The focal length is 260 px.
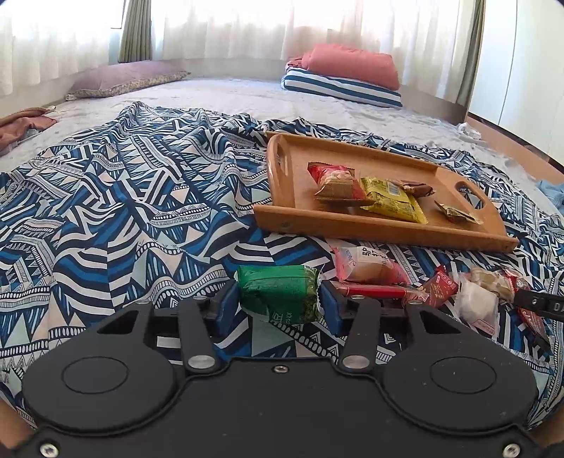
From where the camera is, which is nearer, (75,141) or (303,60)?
(75,141)

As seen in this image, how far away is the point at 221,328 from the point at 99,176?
301 mm

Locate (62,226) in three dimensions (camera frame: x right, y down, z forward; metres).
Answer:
(-0.196, 0.004, 0.177)

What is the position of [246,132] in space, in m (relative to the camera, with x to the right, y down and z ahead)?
(-0.057, -0.149, 0.418)

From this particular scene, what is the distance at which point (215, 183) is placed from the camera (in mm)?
299

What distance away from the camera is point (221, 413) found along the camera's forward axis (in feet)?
0.141

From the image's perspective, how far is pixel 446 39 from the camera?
46.66 inches

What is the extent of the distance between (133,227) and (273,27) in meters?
1.609

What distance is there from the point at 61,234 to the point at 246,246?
0.169 meters

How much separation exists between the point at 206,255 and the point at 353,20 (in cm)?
172.9

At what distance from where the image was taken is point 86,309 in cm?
13.8

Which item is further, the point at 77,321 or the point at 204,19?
the point at 204,19

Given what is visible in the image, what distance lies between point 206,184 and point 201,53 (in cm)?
155.1

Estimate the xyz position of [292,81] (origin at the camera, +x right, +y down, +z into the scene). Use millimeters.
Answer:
(58, -695, 1169)

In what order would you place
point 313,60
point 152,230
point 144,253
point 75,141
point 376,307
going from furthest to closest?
point 313,60
point 75,141
point 152,230
point 144,253
point 376,307

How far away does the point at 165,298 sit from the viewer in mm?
154

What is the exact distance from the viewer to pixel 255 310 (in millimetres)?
140

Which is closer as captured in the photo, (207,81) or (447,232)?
(447,232)

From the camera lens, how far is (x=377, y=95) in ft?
3.851

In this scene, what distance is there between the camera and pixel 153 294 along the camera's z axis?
0.160 meters

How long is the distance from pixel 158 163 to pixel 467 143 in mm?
1169

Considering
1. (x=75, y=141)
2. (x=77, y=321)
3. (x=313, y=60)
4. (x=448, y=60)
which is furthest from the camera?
(x=448, y=60)

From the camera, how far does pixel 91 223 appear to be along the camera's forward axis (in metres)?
0.212
